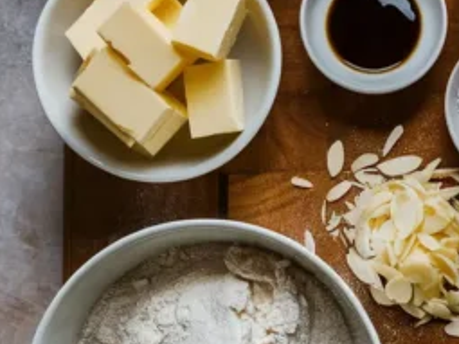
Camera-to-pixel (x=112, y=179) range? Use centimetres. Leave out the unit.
96.4
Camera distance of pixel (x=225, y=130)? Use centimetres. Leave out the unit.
92.5
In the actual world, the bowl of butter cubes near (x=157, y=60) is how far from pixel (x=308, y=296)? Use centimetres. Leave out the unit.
14.4
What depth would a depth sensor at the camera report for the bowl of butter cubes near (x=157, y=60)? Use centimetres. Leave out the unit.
91.6
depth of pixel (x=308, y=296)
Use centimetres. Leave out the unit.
92.8
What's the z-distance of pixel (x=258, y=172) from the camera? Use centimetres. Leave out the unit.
96.3
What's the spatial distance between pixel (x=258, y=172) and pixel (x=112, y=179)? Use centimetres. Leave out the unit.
7.8
